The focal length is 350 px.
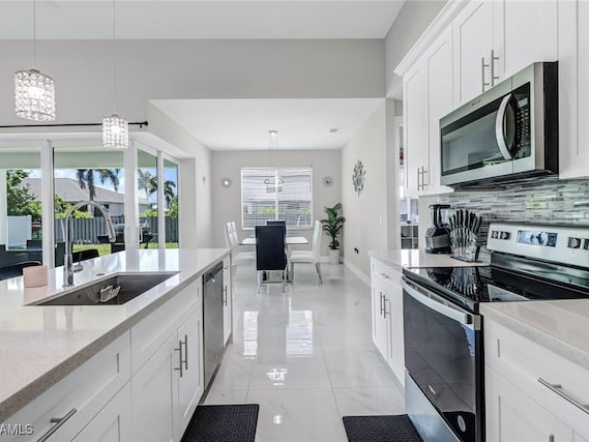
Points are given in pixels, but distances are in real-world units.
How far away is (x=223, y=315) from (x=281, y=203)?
19.2ft

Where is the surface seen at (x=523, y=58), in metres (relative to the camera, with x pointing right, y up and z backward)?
(0.97, 0.69, -1.47)

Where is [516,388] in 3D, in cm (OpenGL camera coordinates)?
(66, -50, -103)

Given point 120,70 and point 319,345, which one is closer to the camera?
point 319,345

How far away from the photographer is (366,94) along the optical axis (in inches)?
170

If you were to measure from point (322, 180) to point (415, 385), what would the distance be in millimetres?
6744

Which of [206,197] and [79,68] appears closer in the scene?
[79,68]

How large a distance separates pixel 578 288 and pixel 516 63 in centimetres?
97

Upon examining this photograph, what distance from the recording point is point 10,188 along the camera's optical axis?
182 inches

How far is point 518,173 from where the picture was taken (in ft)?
4.64

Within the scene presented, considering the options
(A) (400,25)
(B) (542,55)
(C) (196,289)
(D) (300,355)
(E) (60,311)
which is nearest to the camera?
(E) (60,311)

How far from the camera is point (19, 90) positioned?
2033 mm

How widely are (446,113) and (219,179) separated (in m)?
6.73

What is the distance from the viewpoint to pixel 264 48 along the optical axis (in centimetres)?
427

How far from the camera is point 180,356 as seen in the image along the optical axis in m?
1.64

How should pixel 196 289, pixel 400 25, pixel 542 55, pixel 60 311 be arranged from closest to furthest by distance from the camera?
pixel 60 311
pixel 542 55
pixel 196 289
pixel 400 25

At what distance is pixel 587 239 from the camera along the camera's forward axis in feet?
4.23

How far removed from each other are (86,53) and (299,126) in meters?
3.13

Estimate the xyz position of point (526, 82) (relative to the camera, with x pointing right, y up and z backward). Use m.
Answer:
(0.89, 0.53, -1.34)

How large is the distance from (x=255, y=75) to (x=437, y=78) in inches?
103

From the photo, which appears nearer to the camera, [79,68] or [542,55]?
[542,55]

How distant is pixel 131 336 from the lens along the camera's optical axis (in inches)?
44.5

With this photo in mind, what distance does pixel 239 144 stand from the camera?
292 inches
